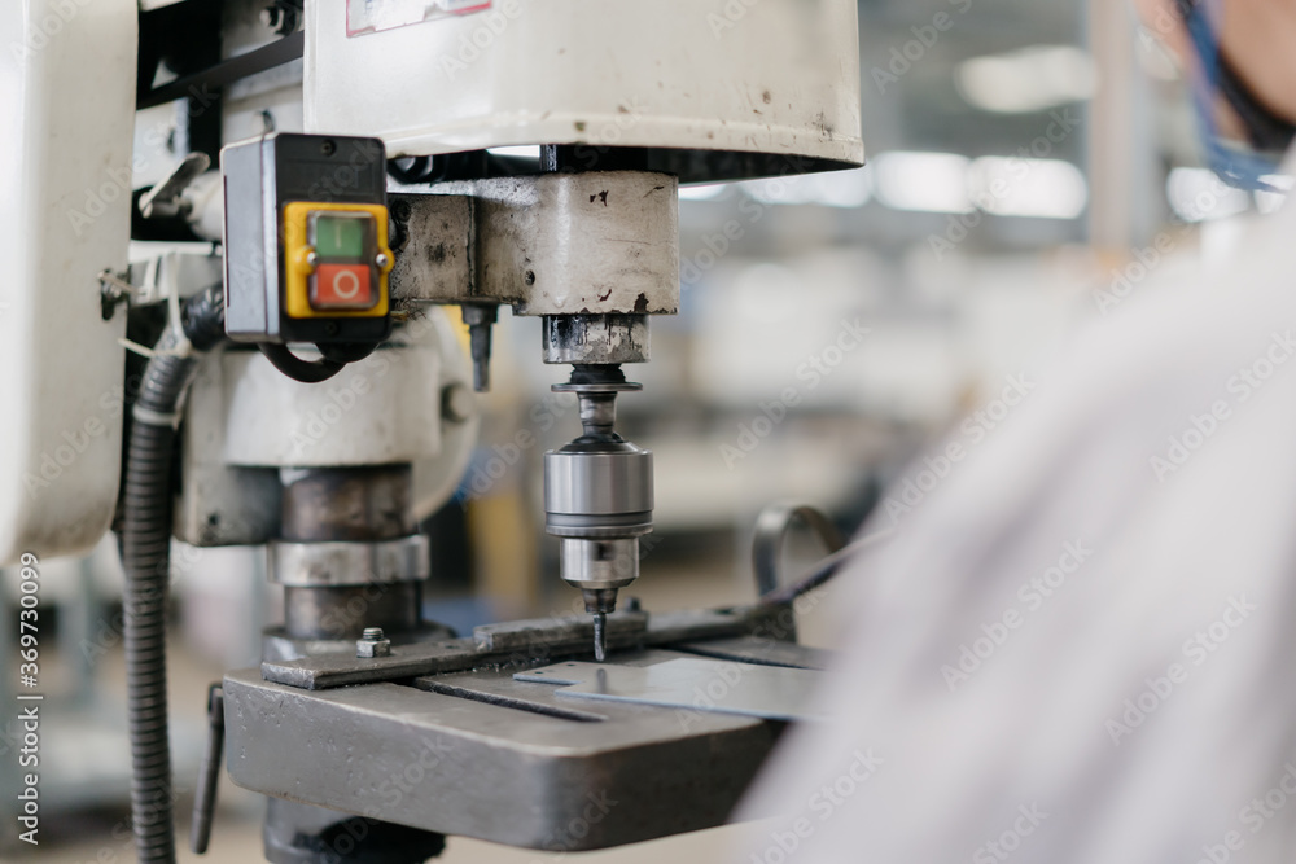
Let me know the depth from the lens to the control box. 41.6 in.
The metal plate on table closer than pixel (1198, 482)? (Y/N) N.
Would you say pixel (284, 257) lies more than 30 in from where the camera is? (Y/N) Y.
